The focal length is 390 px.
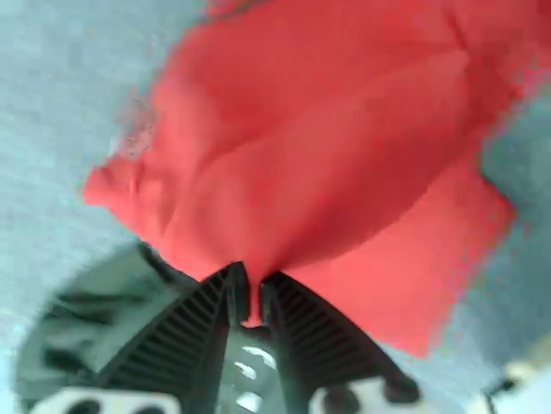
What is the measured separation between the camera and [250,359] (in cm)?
22.5

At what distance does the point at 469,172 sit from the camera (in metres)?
0.20

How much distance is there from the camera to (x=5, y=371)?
0.31m

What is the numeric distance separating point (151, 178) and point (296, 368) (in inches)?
6.36

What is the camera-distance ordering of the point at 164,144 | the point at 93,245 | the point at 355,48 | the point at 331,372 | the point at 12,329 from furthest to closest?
the point at 12,329, the point at 93,245, the point at 164,144, the point at 355,48, the point at 331,372

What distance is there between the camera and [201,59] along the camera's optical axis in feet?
0.68

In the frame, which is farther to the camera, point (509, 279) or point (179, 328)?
point (509, 279)

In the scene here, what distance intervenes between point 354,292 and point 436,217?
61 mm

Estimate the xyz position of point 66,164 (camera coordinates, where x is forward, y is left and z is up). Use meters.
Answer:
(0.252, 0.134, 0.028)

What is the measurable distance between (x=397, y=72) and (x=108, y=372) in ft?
0.57

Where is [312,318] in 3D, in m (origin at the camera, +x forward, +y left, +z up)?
(0.103, -0.010, -0.029)

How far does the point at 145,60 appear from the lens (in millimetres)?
228

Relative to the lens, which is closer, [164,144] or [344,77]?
[344,77]

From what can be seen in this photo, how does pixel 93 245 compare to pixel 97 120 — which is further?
pixel 93 245

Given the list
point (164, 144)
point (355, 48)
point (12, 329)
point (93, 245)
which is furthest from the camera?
point (12, 329)

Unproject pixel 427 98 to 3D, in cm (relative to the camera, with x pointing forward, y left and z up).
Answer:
(18.7, -7.4, 5.2)

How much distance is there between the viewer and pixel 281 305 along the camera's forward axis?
0.360 feet

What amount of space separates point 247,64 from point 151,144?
0.240ft

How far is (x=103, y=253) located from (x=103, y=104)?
3.84 inches

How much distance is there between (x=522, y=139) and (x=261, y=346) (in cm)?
18.1

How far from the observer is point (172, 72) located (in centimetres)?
21.7

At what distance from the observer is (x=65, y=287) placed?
27.0 cm

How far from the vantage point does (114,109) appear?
0.24 metres
